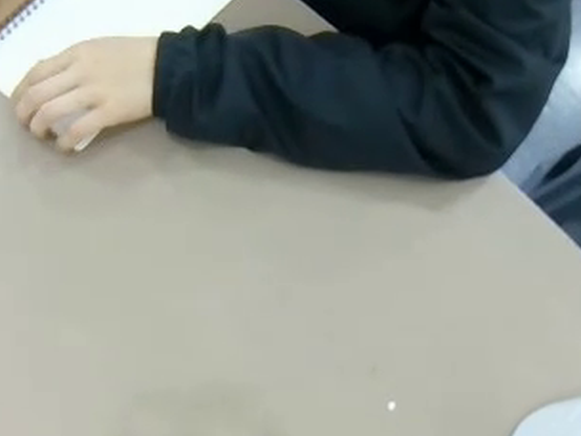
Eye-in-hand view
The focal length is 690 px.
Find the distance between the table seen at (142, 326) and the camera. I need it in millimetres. 511 mm
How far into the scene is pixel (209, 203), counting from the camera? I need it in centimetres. 54.9 cm
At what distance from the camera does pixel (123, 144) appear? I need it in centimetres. 55.7 cm
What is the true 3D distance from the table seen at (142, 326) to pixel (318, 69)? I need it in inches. 9.3 in
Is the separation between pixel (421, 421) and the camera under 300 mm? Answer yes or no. No
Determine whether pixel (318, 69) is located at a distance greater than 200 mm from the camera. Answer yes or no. Yes
